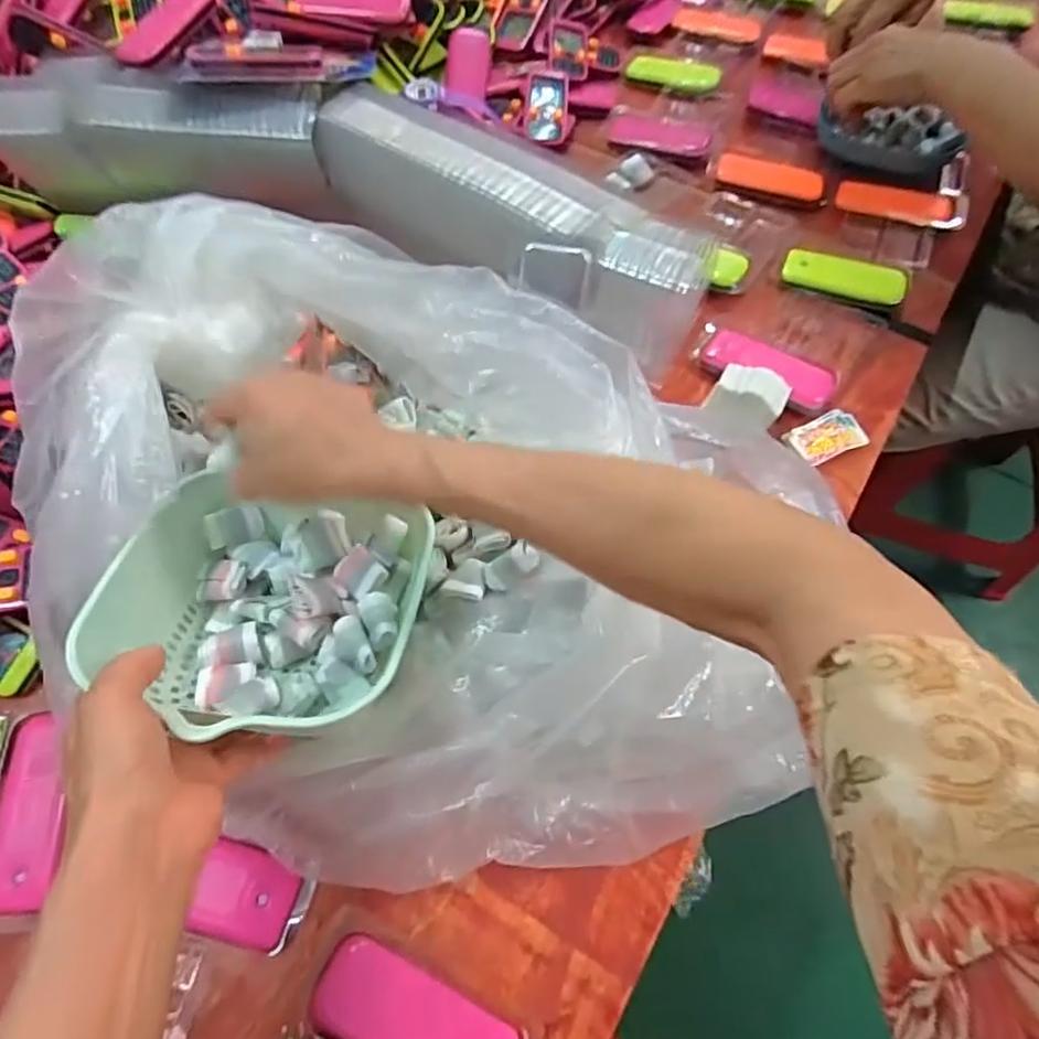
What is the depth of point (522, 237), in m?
0.473
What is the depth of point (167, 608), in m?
0.326
